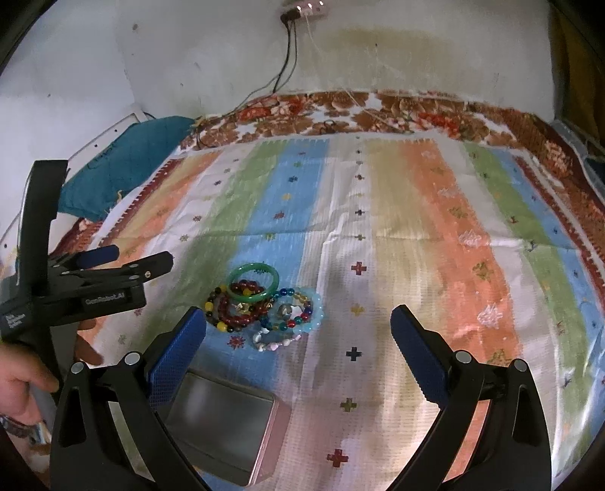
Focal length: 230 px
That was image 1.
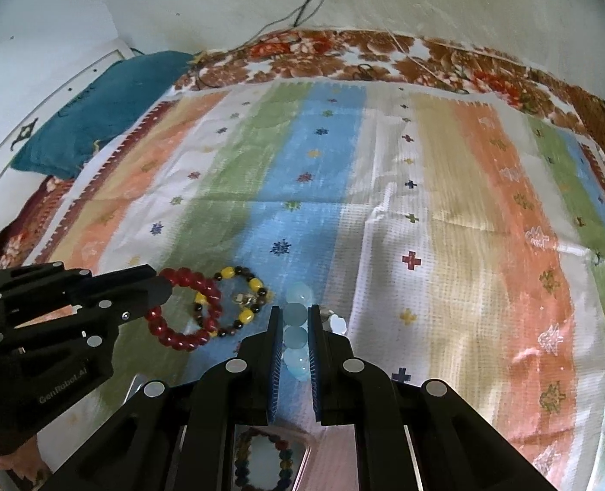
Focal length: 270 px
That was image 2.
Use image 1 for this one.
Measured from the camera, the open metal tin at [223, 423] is 18.9 cm away.
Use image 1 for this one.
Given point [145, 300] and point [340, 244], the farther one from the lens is point [340, 244].
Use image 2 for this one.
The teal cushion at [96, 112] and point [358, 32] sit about 81.5 cm from each other.
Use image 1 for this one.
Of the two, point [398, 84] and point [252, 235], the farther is point [398, 84].
